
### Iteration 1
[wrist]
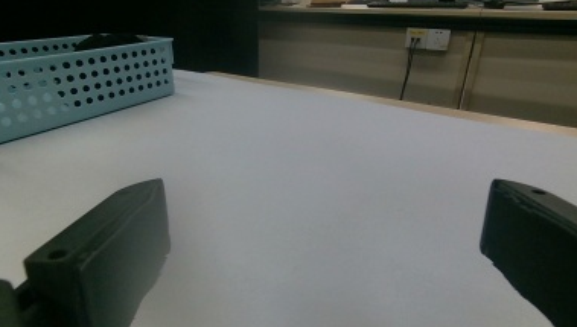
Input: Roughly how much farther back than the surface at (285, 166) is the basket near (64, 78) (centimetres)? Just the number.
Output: 8.5

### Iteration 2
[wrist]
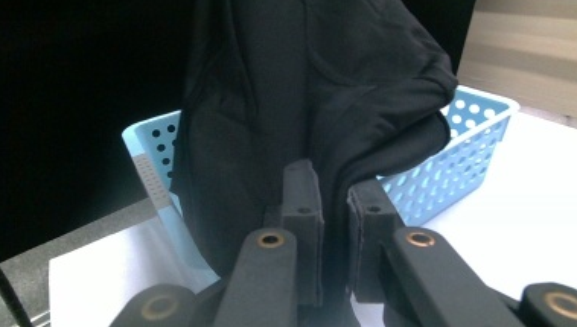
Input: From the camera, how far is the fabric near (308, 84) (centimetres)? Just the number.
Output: 13.9
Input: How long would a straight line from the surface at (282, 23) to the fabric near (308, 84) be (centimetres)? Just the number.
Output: 3.4
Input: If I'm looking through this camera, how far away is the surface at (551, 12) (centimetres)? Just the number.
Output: 114.1
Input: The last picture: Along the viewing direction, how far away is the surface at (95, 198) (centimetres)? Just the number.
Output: 103.2
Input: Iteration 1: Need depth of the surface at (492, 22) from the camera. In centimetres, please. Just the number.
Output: 123.4
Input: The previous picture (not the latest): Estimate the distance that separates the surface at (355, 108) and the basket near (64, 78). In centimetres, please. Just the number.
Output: 35.9
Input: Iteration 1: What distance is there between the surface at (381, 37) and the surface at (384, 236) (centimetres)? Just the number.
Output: 140.9
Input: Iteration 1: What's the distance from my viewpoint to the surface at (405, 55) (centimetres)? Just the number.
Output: 142.3
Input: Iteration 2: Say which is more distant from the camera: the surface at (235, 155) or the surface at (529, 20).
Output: surface at (529, 20)
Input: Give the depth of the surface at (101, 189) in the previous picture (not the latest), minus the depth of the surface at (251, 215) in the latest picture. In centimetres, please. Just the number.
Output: 15.1
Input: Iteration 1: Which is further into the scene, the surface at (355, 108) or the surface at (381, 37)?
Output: surface at (381, 37)
